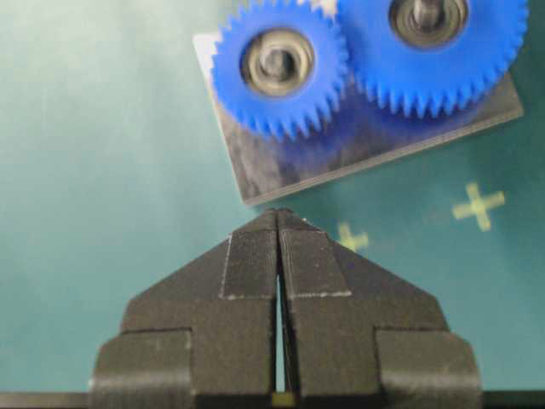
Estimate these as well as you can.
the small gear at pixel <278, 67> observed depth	246 mm.
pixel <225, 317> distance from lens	86 mm.
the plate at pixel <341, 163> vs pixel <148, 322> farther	The plate at pixel <341, 163>.
